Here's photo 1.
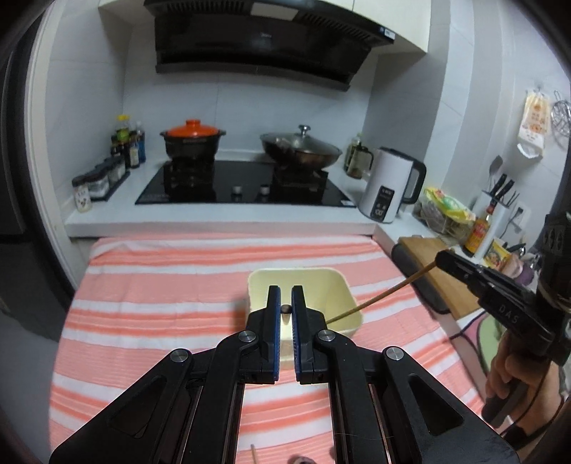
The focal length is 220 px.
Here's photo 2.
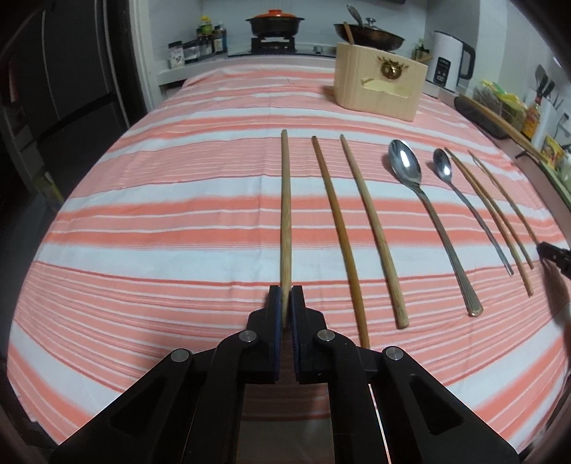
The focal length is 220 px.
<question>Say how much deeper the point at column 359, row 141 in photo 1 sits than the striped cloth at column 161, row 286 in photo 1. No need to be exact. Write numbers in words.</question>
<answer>Twenty-four inches</answer>
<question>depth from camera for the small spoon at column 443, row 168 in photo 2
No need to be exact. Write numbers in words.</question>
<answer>Eight inches</answer>
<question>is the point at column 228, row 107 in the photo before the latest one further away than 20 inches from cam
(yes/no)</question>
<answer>Yes</answer>
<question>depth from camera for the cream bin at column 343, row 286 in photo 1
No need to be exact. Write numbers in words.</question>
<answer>Fourteen inches</answer>
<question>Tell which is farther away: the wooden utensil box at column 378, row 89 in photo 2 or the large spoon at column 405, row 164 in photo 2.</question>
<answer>The wooden utensil box</answer>
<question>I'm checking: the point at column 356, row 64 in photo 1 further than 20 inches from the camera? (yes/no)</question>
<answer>Yes</answer>
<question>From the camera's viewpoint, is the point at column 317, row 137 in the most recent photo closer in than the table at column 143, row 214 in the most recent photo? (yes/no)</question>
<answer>No</answer>
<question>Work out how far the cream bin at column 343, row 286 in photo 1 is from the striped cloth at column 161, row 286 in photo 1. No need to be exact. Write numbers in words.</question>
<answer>Fifteen inches</answer>
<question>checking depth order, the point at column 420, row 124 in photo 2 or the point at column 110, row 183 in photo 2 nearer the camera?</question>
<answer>The point at column 110, row 183 in photo 2</answer>
